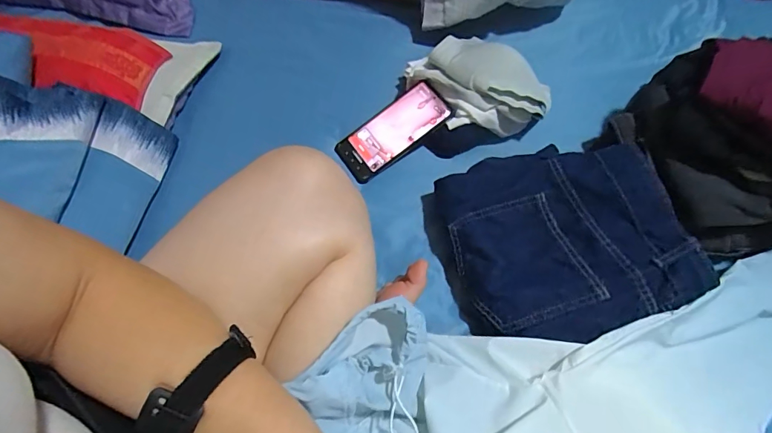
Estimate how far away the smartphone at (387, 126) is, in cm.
60.7
